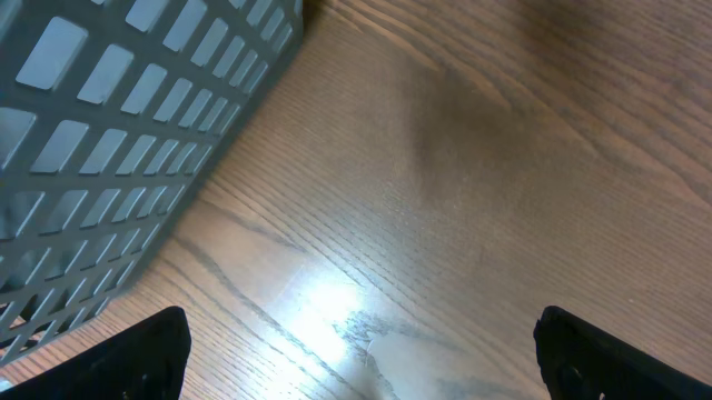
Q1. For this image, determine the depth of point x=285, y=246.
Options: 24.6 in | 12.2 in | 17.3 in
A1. 12.2 in

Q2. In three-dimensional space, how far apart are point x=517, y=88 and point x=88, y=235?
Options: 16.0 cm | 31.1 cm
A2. 31.1 cm

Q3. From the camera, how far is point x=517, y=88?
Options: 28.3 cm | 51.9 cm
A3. 28.3 cm

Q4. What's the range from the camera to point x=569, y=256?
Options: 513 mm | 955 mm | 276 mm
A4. 276 mm

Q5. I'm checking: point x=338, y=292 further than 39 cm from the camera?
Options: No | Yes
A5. No

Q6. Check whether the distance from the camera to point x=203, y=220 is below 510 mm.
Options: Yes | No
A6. Yes

